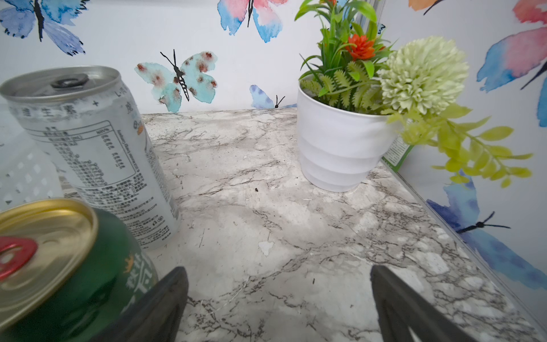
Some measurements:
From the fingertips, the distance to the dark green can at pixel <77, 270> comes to eight centimetres.
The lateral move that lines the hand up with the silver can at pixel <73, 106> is eleven centimetres left.
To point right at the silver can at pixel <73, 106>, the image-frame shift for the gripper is up.
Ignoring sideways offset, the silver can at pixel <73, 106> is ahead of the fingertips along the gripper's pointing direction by four centimetres.
